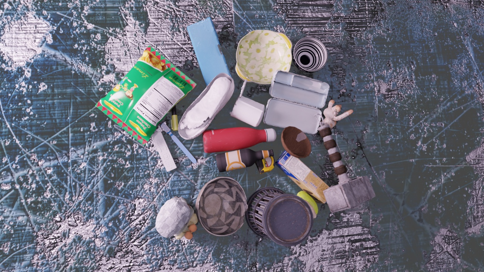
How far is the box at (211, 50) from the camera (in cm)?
116.1
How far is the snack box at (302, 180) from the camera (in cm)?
114.9
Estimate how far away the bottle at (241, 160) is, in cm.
110.8
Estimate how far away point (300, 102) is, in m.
1.141
